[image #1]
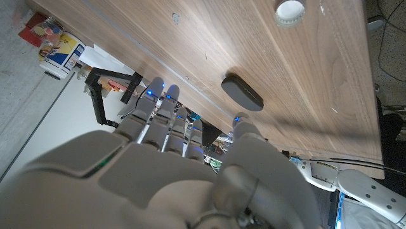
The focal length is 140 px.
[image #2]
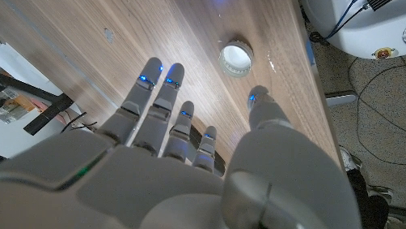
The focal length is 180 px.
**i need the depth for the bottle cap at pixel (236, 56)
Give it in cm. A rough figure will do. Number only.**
20

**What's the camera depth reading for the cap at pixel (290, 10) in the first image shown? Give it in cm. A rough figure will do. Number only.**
20

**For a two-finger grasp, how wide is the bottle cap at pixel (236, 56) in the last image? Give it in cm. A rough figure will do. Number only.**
4

